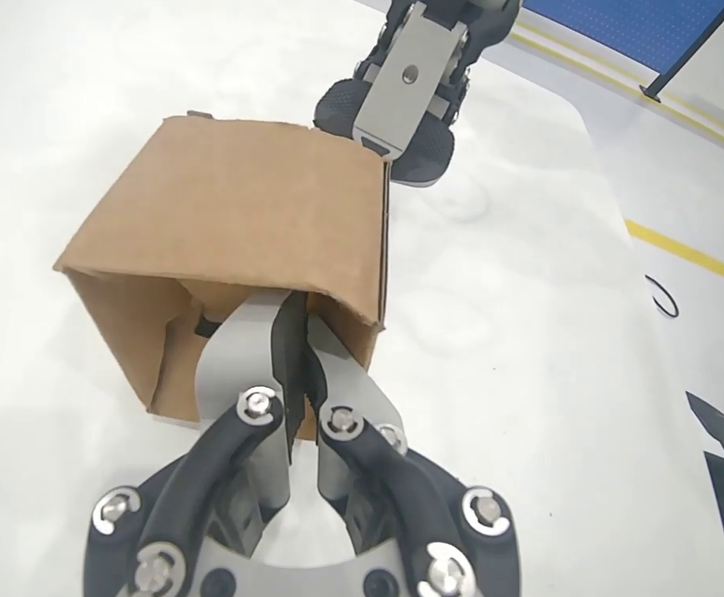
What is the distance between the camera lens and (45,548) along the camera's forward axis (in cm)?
11.0

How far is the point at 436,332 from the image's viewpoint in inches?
9.24

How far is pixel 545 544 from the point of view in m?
0.187

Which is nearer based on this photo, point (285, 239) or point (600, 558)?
point (285, 239)

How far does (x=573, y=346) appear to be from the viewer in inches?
10.89

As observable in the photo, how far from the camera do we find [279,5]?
1.311ft

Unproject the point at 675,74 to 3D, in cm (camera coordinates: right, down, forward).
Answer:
(201.9, -144.1, 263.8)

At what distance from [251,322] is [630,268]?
375 millimetres

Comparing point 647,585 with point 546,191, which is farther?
point 546,191

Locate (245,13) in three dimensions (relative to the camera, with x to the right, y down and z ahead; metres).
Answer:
(-0.113, -0.282, 0.367)

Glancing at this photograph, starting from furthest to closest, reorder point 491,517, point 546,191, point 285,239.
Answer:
point 546,191
point 285,239
point 491,517

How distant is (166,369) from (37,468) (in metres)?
0.059

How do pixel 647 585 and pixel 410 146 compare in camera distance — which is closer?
pixel 410 146

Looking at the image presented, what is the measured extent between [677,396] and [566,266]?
0.121 meters

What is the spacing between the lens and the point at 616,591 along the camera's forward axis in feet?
0.616

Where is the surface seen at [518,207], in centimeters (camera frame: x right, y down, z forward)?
(13.3, -7.8, 34.9)

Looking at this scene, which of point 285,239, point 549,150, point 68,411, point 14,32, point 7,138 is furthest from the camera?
point 549,150

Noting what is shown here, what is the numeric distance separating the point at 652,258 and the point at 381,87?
182.7cm

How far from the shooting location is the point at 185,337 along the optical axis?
0.526 ft

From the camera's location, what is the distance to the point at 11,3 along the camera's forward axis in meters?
0.259

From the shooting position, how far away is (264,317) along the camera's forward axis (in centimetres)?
10.3

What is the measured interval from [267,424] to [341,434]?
16mm

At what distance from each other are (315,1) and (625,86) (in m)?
2.972
